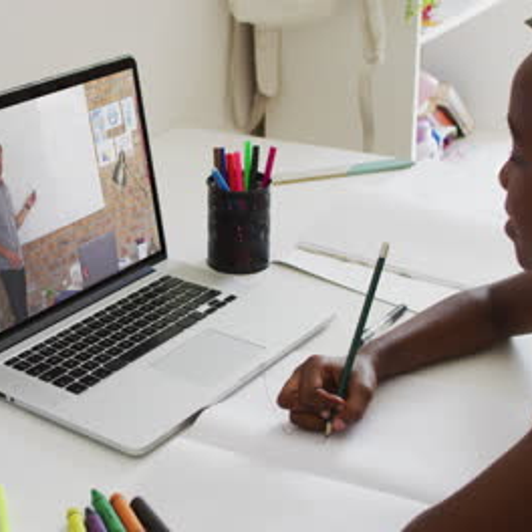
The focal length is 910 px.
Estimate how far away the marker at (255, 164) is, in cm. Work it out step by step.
Opposite edges: (258, 145), (252, 189)
Physical size parallel to the image plane ≈ 5.4 cm
Size in the image = √((258 - 252)² + (189 - 145)²) = 44 px
Depth = focal length × physical size / size in the image = 910 × 5.4 / 44 = 111.7 cm
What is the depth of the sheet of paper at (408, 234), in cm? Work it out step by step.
Opposite edges: (303, 228), (516, 271)
Physical size parallel to the image plane ≈ 27.7 cm
Size in the image = √((516 - 303)² + (271 - 228)²) = 217 px
Depth = focal length × physical size / size in the image = 910 × 27.7 / 217 = 116.2 cm
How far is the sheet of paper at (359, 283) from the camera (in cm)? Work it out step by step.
Opposite edges: (277, 257), (437, 301)
Physical size parallel to the image plane ≈ 19.8 cm
Size in the image = √((437 - 277)² + (301 - 257)²) = 166 px
Depth = focal length × physical size / size in the image = 910 × 19.8 / 166 = 108.5 cm
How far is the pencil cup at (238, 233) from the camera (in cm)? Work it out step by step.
Opposite edges: (238, 191), (238, 274)
Physical size parallel to the image plane ≈ 9.9 cm
Size in the image = 274 - 191 = 83 px
Depth = focal length × physical size / size in the image = 910 × 9.9 / 83 = 108.5 cm
